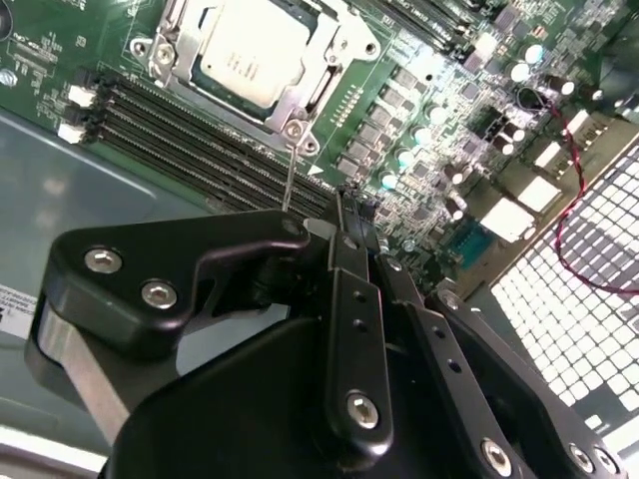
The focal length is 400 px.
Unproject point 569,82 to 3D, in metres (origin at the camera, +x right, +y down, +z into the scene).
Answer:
(0.118, -0.072, 0.183)

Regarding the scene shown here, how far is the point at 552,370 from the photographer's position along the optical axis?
0.157 metres

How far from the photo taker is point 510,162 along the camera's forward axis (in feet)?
0.696

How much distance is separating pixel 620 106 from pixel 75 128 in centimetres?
25.5

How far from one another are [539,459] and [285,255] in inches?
2.88

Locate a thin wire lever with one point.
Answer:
[291, 175]

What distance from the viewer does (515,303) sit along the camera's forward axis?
0.190 m

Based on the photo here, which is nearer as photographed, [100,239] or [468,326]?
[100,239]

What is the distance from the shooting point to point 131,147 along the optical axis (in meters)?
0.208

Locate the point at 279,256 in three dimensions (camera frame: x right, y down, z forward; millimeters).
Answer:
(-11, 6, 107)

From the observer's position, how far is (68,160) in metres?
0.203

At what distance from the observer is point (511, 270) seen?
202mm

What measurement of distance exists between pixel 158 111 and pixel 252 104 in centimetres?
4.9

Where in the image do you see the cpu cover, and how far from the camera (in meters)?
(324, 62), 0.184 meters

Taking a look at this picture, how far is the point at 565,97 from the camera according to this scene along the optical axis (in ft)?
0.629

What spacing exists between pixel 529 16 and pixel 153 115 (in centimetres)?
18.6

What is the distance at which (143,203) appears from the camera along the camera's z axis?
21.0cm

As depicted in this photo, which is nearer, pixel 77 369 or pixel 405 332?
pixel 77 369

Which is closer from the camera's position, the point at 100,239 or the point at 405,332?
the point at 100,239
